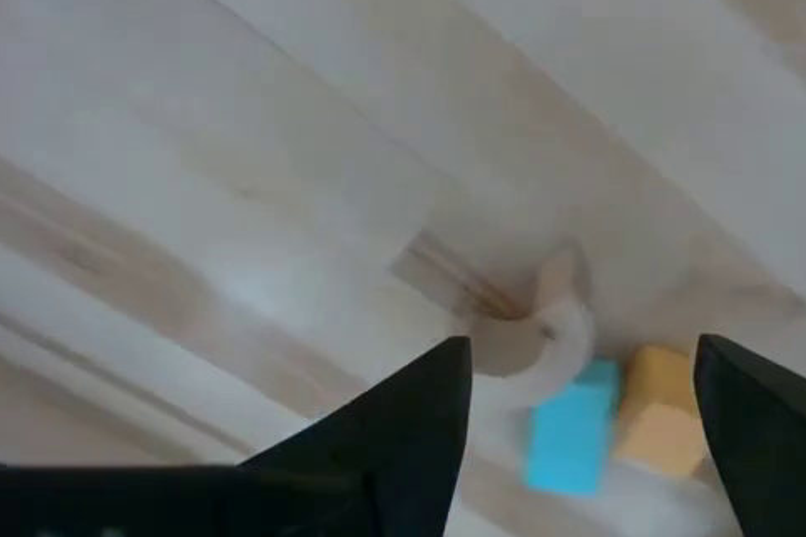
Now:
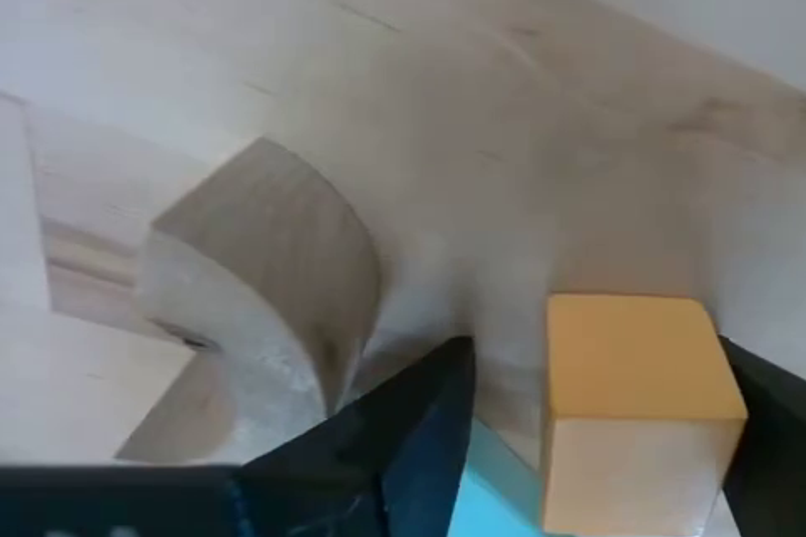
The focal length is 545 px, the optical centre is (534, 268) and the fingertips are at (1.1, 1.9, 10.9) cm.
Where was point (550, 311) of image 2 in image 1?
[646, 352]
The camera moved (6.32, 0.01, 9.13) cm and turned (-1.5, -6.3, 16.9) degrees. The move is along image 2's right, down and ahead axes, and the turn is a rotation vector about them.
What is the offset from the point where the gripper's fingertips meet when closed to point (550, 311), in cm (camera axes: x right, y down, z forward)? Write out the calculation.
Match in image 1: (646, 352)
Lens distortion: small
Corrected for the turn = (646, 352) rotated by (1.5, 6.3, -16.9) degrees = (727, 294)
Parallax in x = 727 - 550 = 177 px
Pixels from centre = 727 - 534 = 193 px
Depth = (focal length · move right - pixels from centre · move ahead) / parallax = (545 · 6.32 - 193 · 9.13) / 177 = (3444.4 - 1762.09) / 177 = 1682.31 / 177 = 9.5 cm
Right of the camera = (x - centre x) · depth / focal length = (550 - 534) · 9.5 / 545 = 0.3 cm
Down from the camera = (y - centre y) · depth / focal length = (311 - 268) · 9.5 / 545 = 0.7 cm
Offset = (right, down, depth) - fingertips = (0.3, 0.7, 9.5) - (1.1, 1.9, 10.9) = (-0.8, -1.2, -1.4) cm
Between the fingers? maybe
